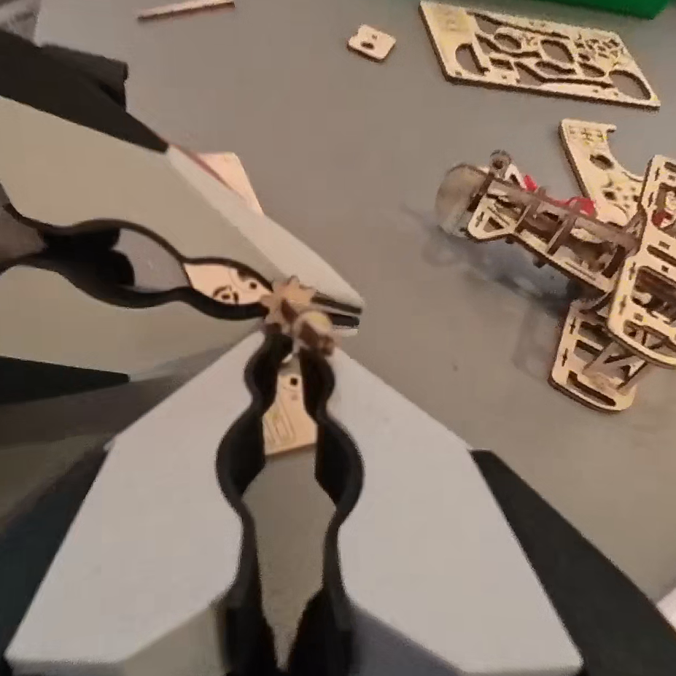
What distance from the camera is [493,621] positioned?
0.07m

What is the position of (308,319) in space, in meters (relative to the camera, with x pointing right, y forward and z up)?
(-0.007, 0.138, 0.004)

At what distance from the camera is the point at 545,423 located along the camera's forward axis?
26.5 centimetres

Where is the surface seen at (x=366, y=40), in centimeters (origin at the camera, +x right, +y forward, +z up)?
(1.6, 40.9, 19.0)

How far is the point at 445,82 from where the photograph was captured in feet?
1.35

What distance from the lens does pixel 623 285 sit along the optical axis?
0.853ft

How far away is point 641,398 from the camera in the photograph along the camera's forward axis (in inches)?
11.38

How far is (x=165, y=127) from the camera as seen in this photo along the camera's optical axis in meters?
0.32

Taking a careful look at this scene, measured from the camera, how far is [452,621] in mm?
67

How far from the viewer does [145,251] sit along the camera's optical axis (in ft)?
0.87

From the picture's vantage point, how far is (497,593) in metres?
0.07
